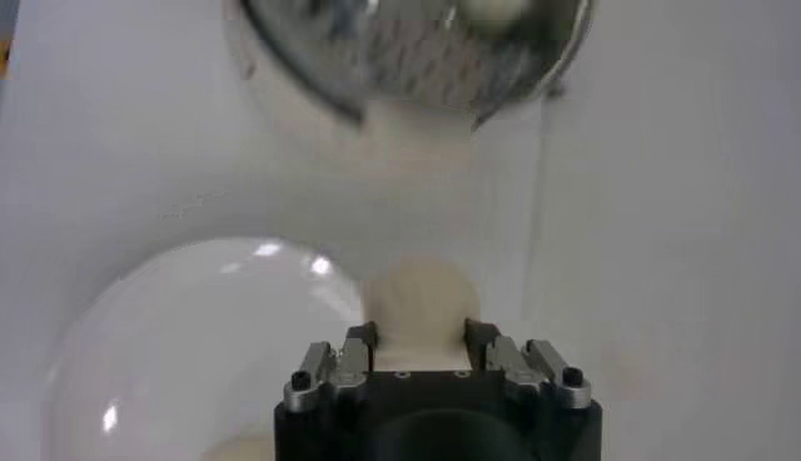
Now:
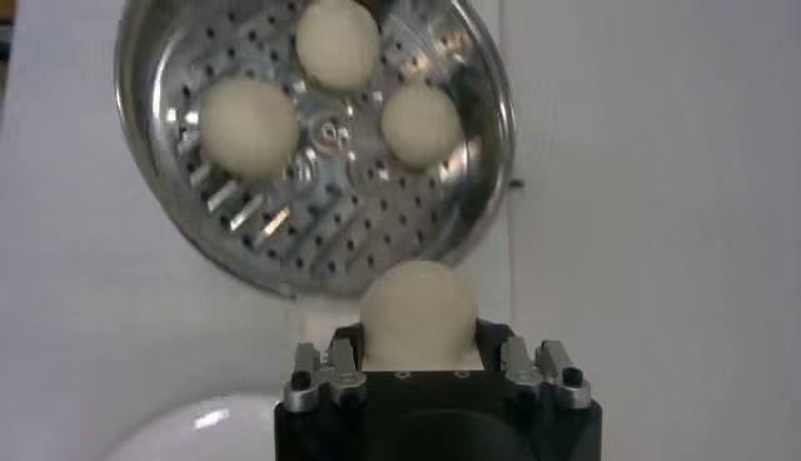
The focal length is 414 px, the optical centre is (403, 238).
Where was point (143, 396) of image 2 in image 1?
[165, 230]
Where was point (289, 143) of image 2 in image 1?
out of view
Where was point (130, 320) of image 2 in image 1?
[159, 150]
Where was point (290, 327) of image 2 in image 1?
[319, 192]
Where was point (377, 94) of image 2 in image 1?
out of view
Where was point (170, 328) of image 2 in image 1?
[199, 168]
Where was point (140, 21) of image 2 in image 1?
out of view
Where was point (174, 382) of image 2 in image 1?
[198, 223]
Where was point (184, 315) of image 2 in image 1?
[214, 156]
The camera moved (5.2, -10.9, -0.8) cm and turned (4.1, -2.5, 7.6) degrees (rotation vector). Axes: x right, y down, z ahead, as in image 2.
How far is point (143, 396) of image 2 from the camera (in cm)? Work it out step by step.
Same point in image 1: (165, 230)
Lens distortion: small
With the camera's turn undone = (165, 230) rotated by (-4.1, 2.5, -7.6) degrees = (191, 289)
Parallax in y = 289 - 396 = -107 px
Pixels from centre = 289 - 238 = 51 px
Depth = (focal length · move down - pixels from centre · move ahead) / parallax = (414 · (-10.9) - 51 · (-0.8)) / (-107) = (-4512.6 - (-40.8)) / (-107) = -4471.8 / (-107) = 41.8 cm
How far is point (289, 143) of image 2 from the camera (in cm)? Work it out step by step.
Same point in image 1: out of view, so can't triangulate
Estimated depth ≈ 32.5 cm
